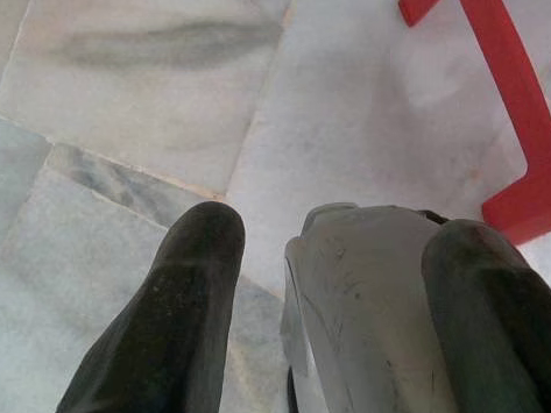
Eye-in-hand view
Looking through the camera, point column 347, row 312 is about 12 cm away.
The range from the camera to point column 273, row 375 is 50 cm.
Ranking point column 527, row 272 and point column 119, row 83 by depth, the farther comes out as point column 119, row 83.
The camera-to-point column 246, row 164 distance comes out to 54 cm.
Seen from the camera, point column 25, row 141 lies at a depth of 55 cm.
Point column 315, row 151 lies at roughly 55 cm from the camera.
